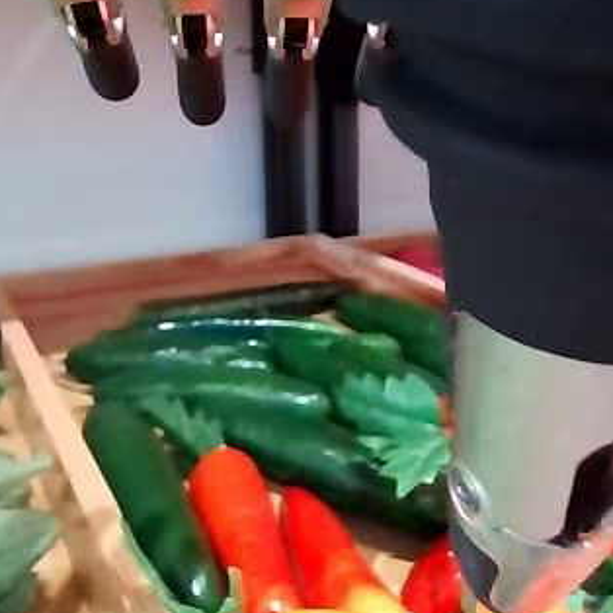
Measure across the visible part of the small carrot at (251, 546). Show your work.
Physical span ≈ 3.0 cm
Endpoints: (222, 559), (277, 535)
Span in pixels = √((277 − 222)² + (559 − 535)²) = 60 px
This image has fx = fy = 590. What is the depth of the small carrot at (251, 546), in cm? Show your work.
Depth = focal length × physical span ÷ span in pixels = 590 × 3.0 ÷ 60 = 29.5 cm
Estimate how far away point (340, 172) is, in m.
0.728
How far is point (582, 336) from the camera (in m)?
0.076
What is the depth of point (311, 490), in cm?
36.0
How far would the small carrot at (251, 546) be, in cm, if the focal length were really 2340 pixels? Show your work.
Depth = focal length × physical span ÷ span in pixels = 2340 × 3.0 ÷ 60 = 117.0 cm
